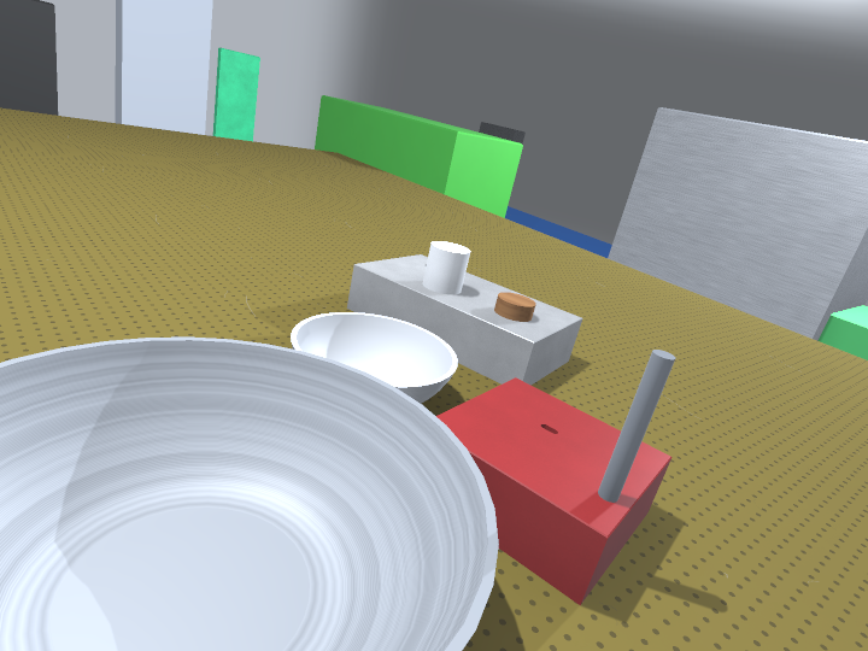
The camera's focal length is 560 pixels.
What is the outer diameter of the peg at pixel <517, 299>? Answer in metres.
0.027 metres
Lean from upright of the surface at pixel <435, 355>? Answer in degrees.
24°
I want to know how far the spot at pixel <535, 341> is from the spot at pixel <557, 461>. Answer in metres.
0.125 metres
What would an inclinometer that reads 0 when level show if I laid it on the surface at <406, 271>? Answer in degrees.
0°
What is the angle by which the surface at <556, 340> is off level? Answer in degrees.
90°
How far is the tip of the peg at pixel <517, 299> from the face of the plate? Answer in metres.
0.011 metres
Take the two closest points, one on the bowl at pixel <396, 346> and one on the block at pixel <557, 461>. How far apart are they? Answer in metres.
0.021 metres
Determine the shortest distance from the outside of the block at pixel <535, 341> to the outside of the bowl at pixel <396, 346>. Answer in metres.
0.038 metres
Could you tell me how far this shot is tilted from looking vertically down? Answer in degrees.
69°
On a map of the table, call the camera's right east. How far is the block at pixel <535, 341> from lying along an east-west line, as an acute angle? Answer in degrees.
35°
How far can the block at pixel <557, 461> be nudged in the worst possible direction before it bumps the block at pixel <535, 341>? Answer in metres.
0.051 metres
